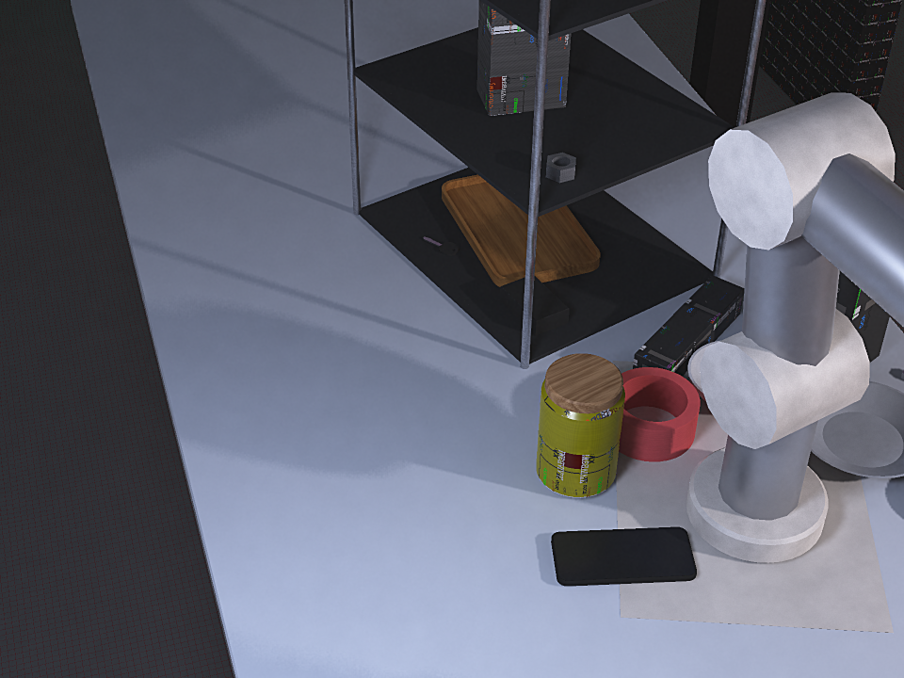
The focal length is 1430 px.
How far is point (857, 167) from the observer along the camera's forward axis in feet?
3.975

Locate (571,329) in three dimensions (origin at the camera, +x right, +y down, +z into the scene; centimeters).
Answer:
(14.5, -1.2, 174.1)

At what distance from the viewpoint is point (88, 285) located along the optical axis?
3238 millimetres

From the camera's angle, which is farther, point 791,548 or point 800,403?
point 791,548

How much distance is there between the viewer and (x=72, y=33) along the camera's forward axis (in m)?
4.128

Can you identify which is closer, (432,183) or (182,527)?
(432,183)

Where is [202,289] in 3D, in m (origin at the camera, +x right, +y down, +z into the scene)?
(-0.314, -0.062, 1.802)

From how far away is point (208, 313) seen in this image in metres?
1.767

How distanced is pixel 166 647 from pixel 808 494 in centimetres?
136.0

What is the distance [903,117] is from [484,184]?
2.216 m

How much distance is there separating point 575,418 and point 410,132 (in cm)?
76.2

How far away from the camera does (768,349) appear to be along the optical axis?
4.379 feet

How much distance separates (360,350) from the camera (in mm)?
1715

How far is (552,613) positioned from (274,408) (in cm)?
42.1

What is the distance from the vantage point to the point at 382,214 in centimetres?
192.0

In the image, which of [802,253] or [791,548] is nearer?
[802,253]

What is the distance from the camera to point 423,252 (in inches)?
73.04
